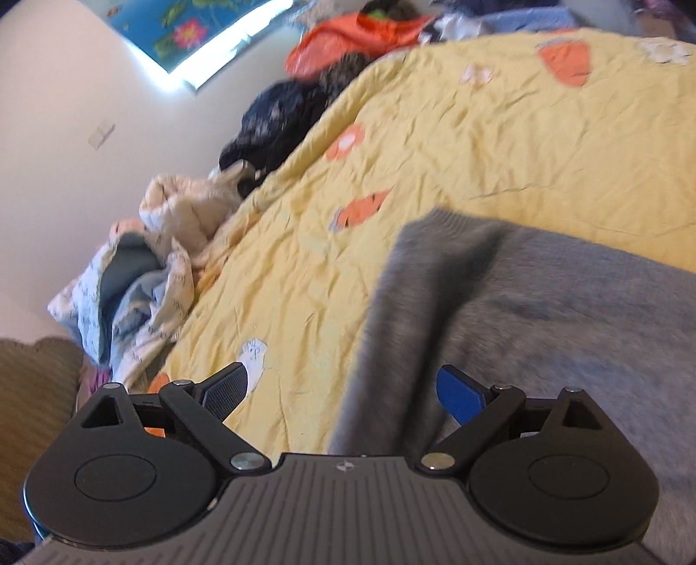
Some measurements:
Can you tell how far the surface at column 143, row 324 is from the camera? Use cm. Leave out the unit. 55.8
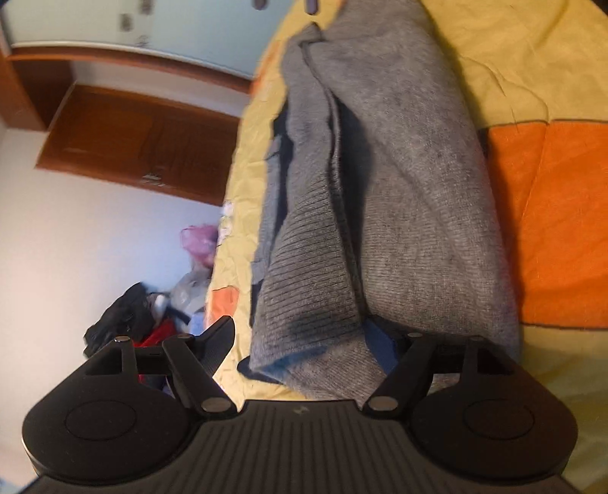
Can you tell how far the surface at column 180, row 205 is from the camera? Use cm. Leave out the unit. 217.3
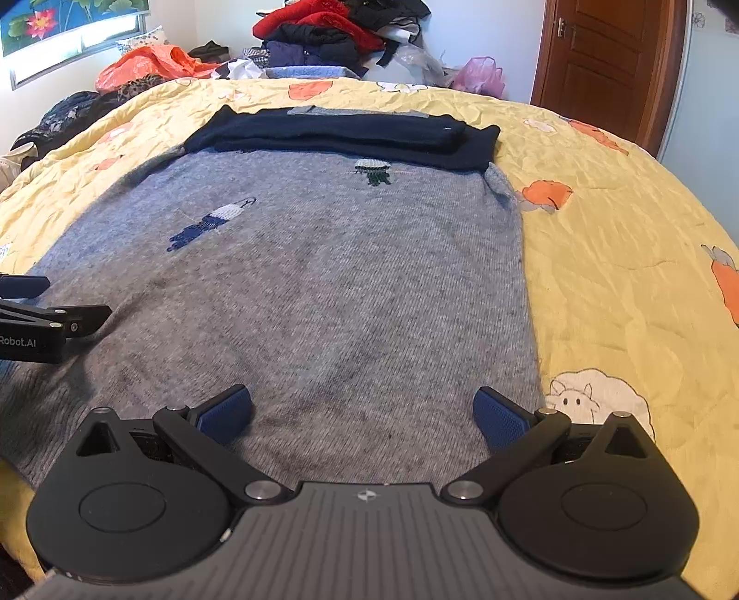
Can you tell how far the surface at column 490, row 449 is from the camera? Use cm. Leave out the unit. 12.4
